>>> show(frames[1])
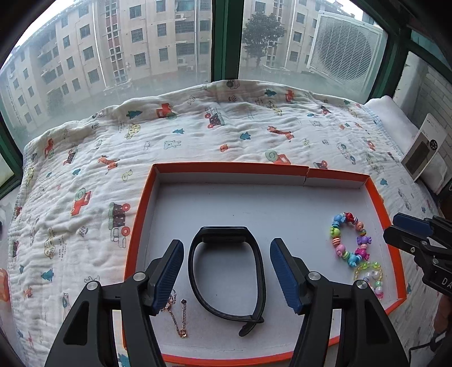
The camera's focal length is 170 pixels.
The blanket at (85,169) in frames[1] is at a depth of 21 centimetres.
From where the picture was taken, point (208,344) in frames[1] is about 11 centimetres away.
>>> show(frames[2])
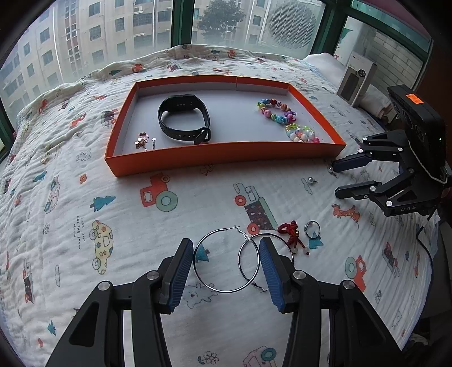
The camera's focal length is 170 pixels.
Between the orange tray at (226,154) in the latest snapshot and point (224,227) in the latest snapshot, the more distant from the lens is the orange tray at (226,154) in the latest snapshot.
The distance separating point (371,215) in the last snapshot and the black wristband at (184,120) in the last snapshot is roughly 29 centimetres.
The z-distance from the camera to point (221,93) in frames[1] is 29 centimetres.
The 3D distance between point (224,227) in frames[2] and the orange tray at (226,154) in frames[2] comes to 7 centimetres.
